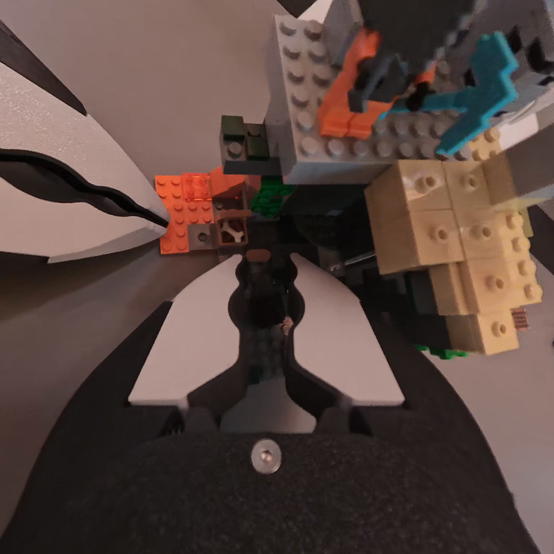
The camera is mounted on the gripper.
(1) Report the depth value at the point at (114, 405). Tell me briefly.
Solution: Estimated at 6.0 centimetres.
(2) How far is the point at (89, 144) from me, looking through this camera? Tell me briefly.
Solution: Approximately 9.8 centimetres.
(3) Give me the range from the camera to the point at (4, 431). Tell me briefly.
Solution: Close to 11.7 centimetres.
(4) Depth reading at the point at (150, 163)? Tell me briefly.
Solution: 15.4 centimetres from the camera.
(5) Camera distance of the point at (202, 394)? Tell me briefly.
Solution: Roughly 6.5 centimetres.
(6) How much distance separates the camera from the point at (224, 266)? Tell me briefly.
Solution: Roughly 11.3 centimetres from the viewpoint.
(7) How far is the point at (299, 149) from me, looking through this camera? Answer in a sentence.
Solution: That's 7.3 centimetres.
